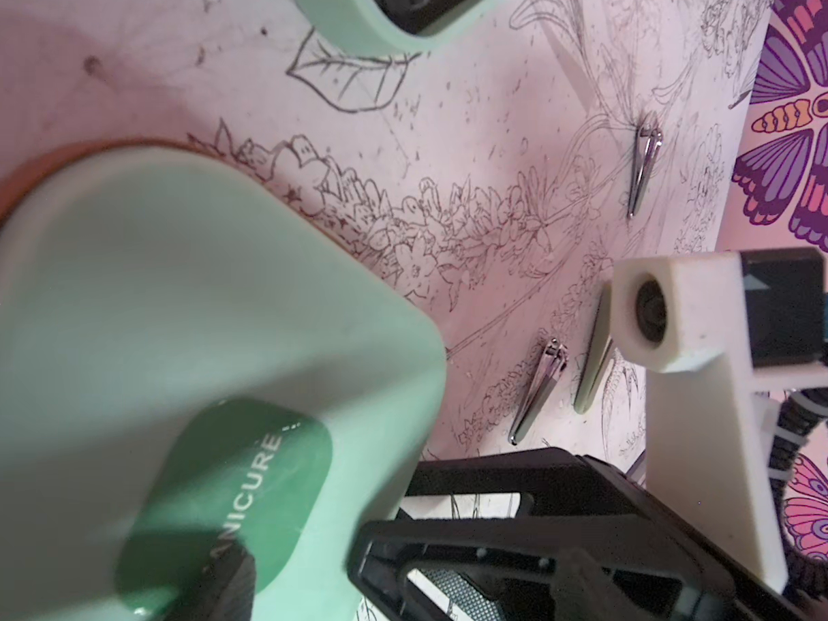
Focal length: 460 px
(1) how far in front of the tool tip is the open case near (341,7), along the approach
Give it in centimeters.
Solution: 5.0 centimeters
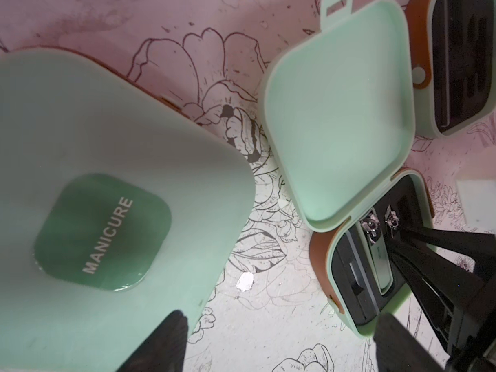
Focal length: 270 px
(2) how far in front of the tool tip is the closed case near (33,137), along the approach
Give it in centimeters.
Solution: 2.3 centimeters
